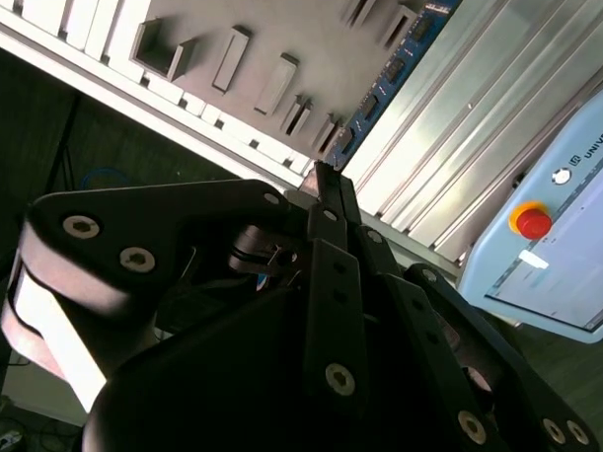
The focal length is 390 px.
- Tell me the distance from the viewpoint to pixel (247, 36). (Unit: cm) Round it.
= 34
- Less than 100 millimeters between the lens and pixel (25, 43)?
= No.
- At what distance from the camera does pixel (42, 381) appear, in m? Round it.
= 1.71
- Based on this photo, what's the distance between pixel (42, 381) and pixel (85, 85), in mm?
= 1825
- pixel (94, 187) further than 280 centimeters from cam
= No.
